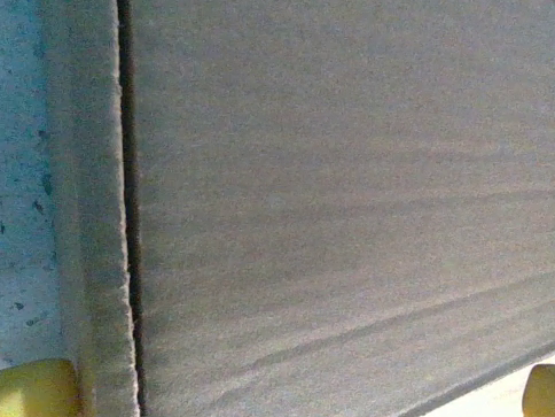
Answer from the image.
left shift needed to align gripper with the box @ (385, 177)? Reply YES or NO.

NO

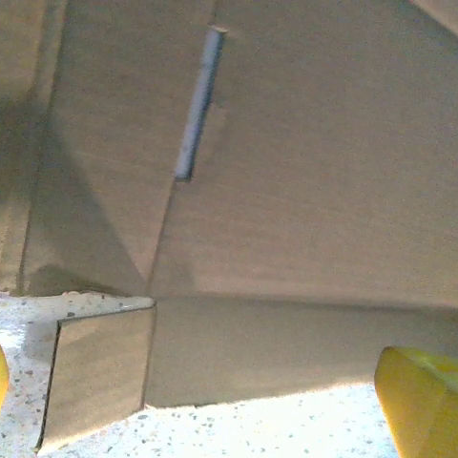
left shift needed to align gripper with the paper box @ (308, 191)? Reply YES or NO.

NO

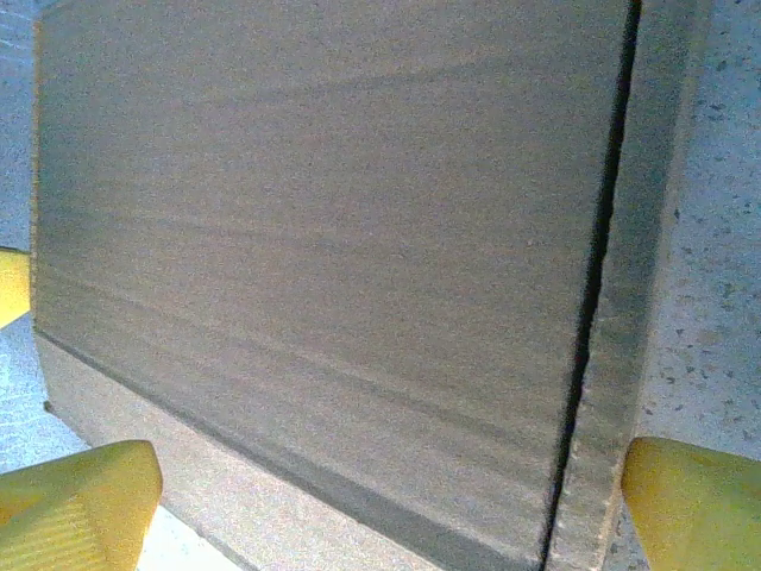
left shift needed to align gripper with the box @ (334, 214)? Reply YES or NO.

YES

